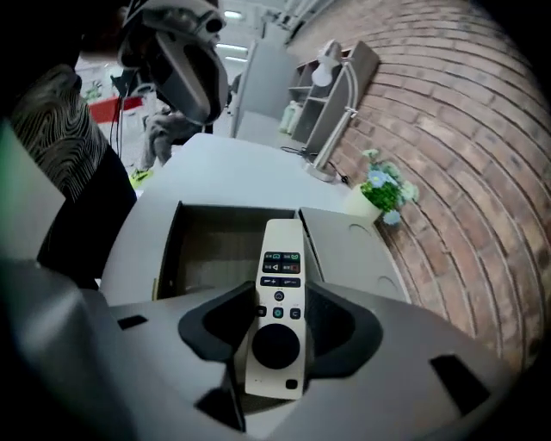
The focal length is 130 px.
The white remote control at (280, 293) and the open grey container at (177, 249): which is further from the camera? The open grey container.
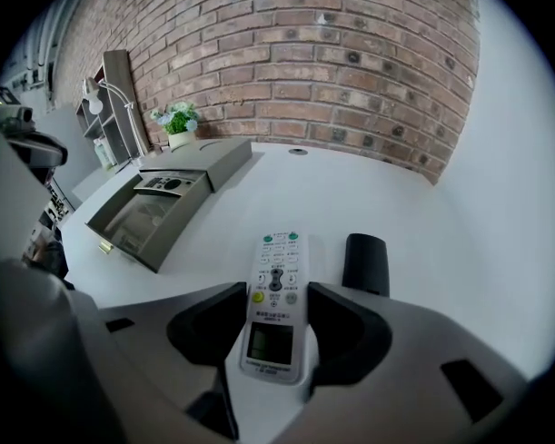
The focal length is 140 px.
The spot at pixel (274, 127) and the black remote at (365, 263): which is further from the camera? The spot at pixel (274, 127).
